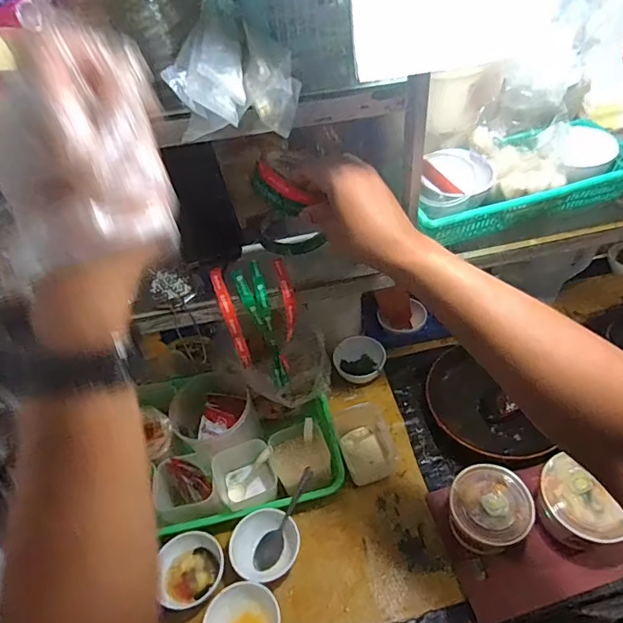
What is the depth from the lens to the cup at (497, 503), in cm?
64.7
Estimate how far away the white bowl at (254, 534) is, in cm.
64.1
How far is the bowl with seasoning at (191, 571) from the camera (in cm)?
62.7
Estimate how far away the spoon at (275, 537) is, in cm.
64.4
